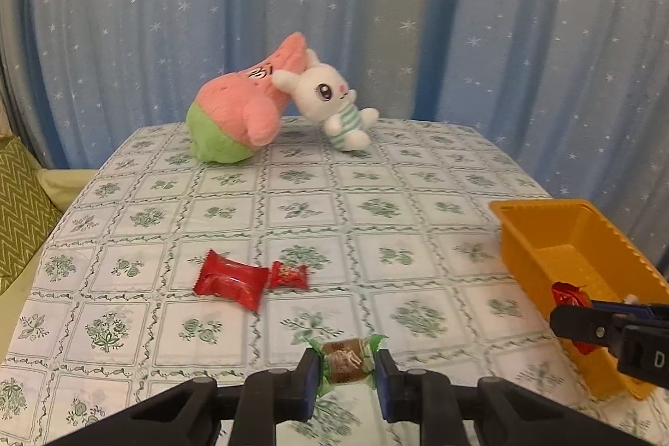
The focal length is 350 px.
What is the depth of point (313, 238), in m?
0.390
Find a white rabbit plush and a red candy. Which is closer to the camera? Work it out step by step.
White rabbit plush: at (321, 94), depth ≈ 47.5 cm
Red candy: at (223, 277), depth ≈ 30.0 cm
Comparison: 30.0 < 47.5
Closer: red candy
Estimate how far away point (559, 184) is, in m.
0.859
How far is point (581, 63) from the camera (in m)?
0.614
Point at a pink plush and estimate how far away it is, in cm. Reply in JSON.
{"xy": [241, 103], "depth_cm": 43.1}
